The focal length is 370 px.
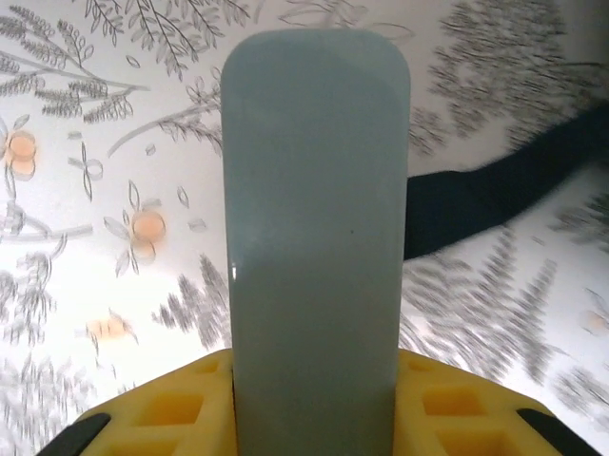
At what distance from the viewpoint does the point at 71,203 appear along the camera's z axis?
14.4cm

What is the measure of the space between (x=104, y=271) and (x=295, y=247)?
11.3 cm

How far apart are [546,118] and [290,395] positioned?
0.139 metres

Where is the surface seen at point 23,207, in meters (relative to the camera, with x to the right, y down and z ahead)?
(-0.112, -0.008, 0.145)

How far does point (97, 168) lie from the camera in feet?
0.471

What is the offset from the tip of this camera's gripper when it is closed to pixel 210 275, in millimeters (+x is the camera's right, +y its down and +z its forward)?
(-39, -17, 53)

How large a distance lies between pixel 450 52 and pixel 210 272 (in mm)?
125

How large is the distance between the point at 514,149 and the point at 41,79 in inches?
7.24

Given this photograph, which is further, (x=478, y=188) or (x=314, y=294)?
(x=478, y=188)

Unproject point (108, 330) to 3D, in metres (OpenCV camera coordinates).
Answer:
(-0.080, 0.041, 0.148)

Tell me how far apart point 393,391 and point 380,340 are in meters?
0.011

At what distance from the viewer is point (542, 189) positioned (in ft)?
0.466

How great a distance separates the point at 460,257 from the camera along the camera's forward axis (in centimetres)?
14.5

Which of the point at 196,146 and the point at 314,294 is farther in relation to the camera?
the point at 196,146

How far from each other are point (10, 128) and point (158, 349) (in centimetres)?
10.3

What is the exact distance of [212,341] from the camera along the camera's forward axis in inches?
5.82

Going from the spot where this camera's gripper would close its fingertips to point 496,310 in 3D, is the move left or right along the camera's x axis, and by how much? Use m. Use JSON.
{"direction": "right", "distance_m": 0.074}

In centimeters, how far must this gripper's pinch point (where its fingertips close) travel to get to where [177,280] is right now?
7.6

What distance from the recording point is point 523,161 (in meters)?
0.141

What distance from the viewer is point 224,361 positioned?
0.270ft

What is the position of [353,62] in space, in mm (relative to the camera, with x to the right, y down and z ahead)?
(8, -28, 63)

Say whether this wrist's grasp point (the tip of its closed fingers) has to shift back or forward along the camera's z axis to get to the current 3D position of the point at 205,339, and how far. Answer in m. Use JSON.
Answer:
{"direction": "forward", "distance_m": 0.055}

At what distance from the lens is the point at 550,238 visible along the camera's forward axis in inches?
5.67

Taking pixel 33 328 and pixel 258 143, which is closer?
pixel 258 143

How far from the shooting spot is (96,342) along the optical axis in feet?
0.486
